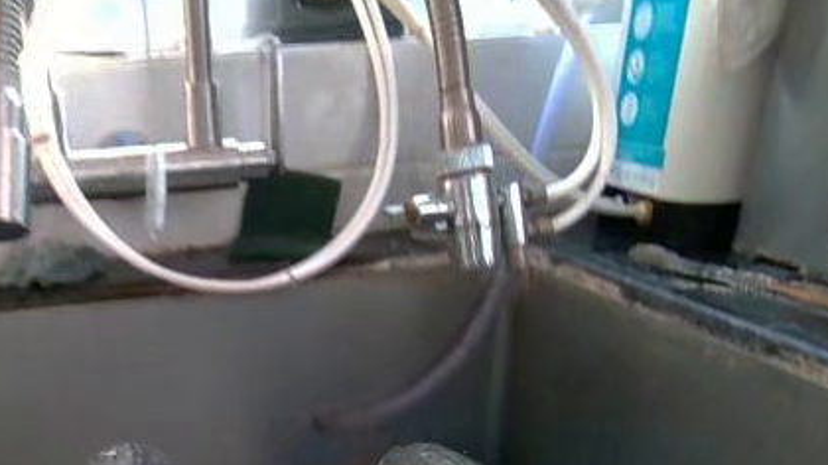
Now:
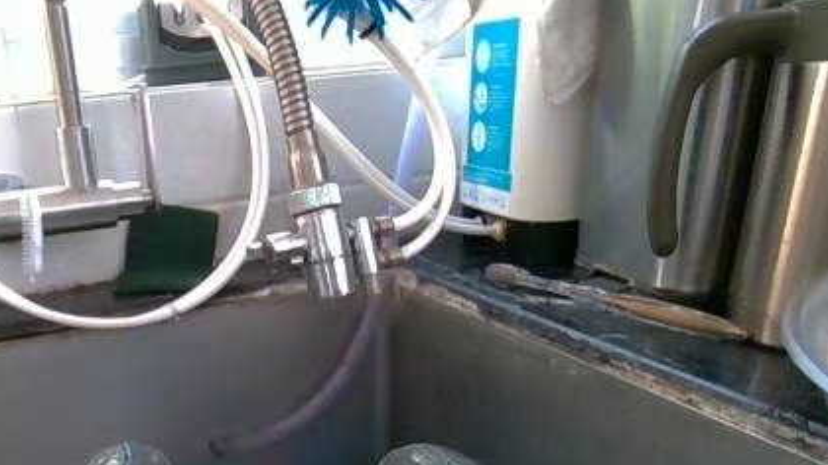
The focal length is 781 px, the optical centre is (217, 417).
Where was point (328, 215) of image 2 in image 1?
[478, 179]
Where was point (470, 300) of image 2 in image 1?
[611, 282]
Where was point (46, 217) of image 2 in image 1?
[169, 174]
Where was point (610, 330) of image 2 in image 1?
[778, 319]
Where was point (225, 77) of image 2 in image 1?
[358, 38]
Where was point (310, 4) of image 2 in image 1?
out of view
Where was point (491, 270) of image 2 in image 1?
[636, 252]
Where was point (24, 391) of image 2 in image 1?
[133, 351]
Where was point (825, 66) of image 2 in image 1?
out of view
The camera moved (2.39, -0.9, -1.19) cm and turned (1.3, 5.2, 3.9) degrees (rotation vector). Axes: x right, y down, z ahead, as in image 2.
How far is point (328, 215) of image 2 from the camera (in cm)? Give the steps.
Match in image 1: (478, 179)
Lens distortion: small
Without the rotation = (478, 179) rotated by (-1.3, -5.2, -3.9) degrees = (384, 190)
Shift in x = 384 - 328 = 56 px
Pixels from centre = 384 - 217 = 167 px
Depth = (focal length * move right - pixels from centre * move ahead) / shift = (781 * 2.39 - 167 * (-1.19)) / 56 = (1866.59 - (-198.73)) / 56 = 2065.32 / 56 = 36.9 cm
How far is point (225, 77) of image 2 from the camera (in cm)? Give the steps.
Match in image 1: (358, 38)
Lens distortion: small
Without the rotation = (358, 38) rotated by (-1.3, -5.2, -3.9) degrees = (260, 57)
Shift in x = 260 - 225 = 35 px
Pixels from centre = 260 - 217 = 43 px
Depth = (focal length * move right - pixels from centre * move ahead) / shift = (781 * 2.39 - 43 * (-1.19)) / 35 = (1866.59 - (-51.17)) / 35 = 1917.76 / 35 = 54.8 cm
